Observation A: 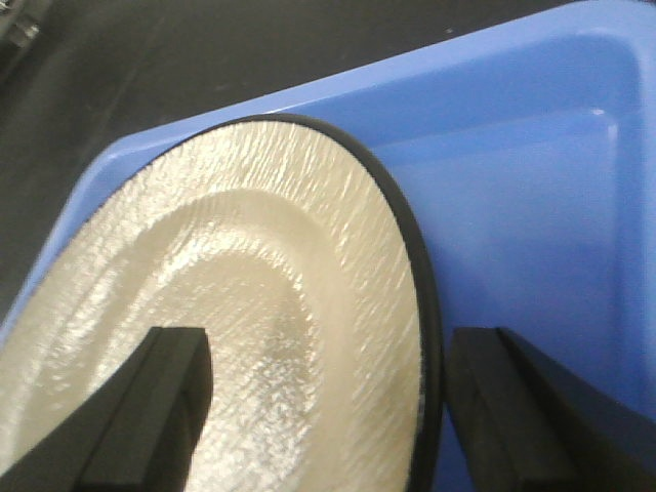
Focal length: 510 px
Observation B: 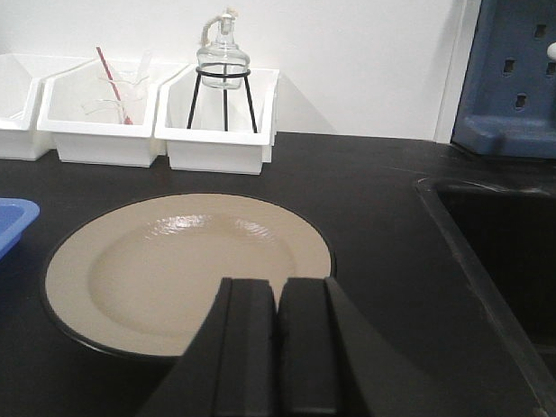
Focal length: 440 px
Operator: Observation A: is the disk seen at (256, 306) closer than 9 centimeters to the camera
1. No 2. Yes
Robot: 1
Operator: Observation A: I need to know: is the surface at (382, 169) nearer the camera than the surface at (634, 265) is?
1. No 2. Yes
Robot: 1
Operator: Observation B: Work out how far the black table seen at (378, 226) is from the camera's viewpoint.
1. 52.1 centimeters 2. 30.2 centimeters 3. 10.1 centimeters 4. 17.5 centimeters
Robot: 1
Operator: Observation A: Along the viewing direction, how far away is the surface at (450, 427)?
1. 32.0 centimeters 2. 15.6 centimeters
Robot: 2
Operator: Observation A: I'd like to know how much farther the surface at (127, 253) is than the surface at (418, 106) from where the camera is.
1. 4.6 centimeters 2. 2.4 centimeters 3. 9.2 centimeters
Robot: 1
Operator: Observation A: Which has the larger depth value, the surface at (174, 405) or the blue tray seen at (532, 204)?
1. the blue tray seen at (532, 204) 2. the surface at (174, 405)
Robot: 1
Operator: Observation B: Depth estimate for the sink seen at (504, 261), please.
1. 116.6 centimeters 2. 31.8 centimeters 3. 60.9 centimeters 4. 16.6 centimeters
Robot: 3
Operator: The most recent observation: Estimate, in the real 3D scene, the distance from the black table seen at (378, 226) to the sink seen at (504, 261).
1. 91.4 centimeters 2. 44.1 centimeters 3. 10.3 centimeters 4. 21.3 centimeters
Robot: 4
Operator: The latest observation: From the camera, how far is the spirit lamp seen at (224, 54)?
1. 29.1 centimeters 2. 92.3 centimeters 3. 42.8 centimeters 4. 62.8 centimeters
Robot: 4
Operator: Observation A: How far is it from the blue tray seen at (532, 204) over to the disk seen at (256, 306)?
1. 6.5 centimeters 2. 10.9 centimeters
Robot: 2
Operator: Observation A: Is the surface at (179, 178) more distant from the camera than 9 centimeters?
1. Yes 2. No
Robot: 1
